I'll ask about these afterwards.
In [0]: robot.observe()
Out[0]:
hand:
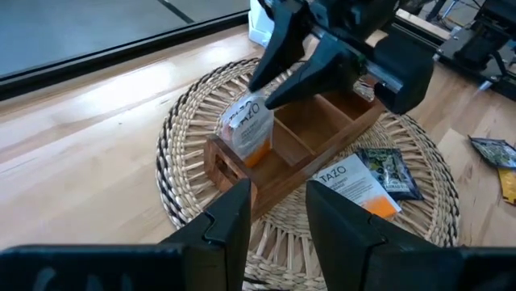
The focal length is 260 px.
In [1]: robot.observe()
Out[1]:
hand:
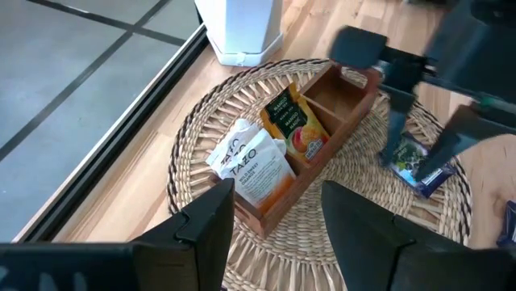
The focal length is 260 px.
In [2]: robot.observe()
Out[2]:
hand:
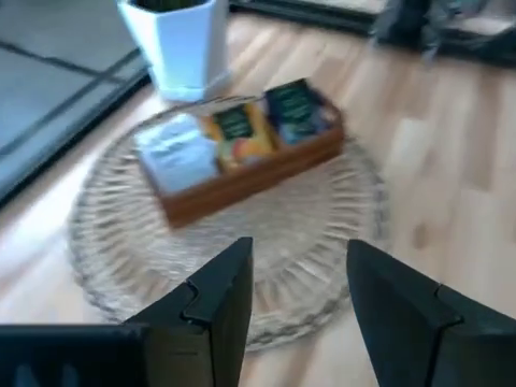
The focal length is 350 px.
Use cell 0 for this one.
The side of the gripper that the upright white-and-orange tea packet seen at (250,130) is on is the left.
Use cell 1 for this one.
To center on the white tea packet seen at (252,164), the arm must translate left.
